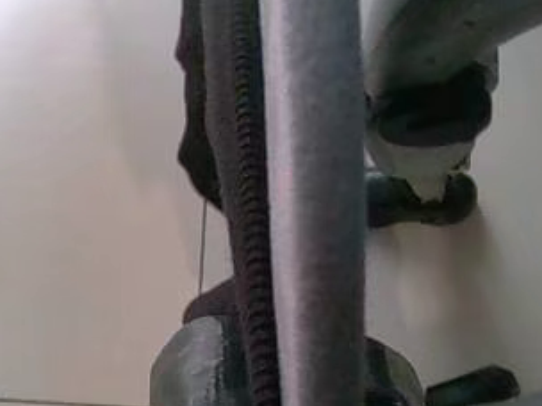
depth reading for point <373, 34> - 46 cm
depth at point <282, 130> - 7 cm
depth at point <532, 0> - 37 cm
